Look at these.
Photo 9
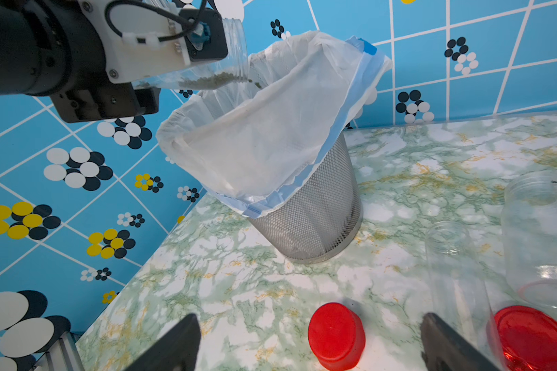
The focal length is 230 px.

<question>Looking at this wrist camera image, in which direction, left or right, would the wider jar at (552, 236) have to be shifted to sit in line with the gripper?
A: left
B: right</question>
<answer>A: left</answer>
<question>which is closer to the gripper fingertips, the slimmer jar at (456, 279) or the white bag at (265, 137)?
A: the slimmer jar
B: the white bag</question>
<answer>B: the white bag</answer>
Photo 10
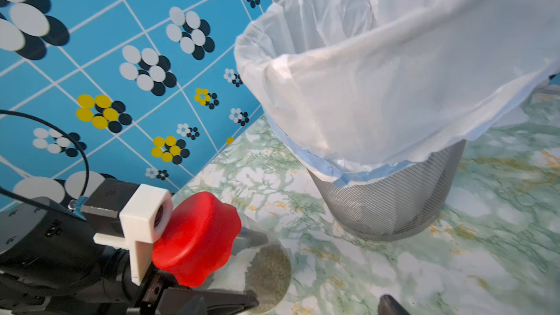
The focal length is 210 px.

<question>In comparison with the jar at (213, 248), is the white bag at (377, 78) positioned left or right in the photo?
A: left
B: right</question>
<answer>B: right</answer>
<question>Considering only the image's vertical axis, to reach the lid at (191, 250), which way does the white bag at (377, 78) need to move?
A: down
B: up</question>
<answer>A: down</answer>
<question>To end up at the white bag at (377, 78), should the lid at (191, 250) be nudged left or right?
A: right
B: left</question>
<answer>A: right</answer>
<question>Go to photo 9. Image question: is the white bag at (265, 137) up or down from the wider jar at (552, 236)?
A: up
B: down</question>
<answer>A: up</answer>
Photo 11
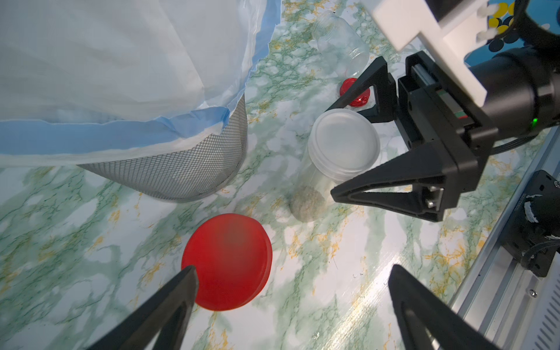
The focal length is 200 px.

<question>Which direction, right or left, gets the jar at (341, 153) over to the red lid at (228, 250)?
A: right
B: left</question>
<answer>B: left</answer>
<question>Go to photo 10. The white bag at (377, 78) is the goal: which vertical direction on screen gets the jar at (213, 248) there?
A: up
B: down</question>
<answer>A: up</answer>
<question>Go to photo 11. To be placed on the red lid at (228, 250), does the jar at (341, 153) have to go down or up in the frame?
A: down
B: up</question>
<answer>A: down</answer>
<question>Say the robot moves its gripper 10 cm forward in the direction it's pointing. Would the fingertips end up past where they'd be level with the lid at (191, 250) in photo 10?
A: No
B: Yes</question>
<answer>B: Yes</answer>
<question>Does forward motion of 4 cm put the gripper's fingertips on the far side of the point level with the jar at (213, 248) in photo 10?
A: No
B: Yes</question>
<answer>A: No</answer>
